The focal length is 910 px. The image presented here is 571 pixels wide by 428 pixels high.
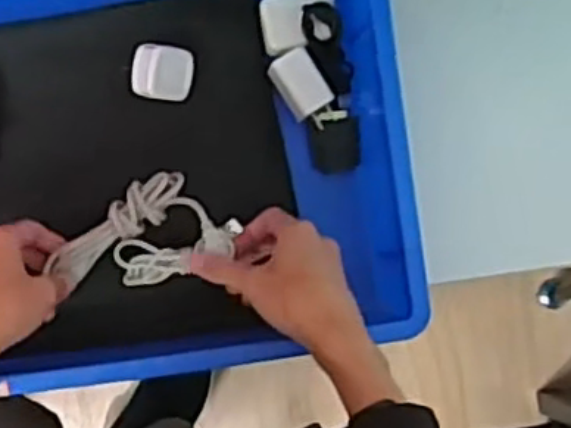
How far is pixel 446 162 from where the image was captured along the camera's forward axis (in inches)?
31.76

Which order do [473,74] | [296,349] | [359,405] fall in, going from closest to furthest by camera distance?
[359,405] < [296,349] < [473,74]

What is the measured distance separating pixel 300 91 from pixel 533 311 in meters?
0.931

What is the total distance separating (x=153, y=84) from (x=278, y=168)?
0.400 ft

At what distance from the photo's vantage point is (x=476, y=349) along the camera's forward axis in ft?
4.881

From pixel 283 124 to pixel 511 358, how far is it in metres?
0.902

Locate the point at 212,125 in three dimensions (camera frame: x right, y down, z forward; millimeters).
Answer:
(-58, -71, 728)

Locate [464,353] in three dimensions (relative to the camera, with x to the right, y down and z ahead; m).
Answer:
(0.284, 0.223, 1.488)

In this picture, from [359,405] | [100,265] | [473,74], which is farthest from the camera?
[473,74]

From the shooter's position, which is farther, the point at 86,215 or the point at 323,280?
the point at 86,215

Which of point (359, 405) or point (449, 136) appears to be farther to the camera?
point (449, 136)

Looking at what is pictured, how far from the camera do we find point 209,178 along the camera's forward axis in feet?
2.405

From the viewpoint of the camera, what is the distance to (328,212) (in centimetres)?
72.1

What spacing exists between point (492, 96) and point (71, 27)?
1.166 feet

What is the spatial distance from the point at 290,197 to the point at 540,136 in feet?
0.727

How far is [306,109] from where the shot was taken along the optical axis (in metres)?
0.689

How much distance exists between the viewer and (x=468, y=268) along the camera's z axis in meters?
0.799

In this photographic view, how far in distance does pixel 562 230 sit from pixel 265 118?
26.6cm

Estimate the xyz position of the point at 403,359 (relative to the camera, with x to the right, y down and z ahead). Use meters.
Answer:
(0.187, 0.232, 1.473)

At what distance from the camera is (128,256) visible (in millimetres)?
687

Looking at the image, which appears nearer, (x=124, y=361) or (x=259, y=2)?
(x=124, y=361)

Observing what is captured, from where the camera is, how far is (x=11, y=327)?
562 mm

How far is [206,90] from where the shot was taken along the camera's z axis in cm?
72.6
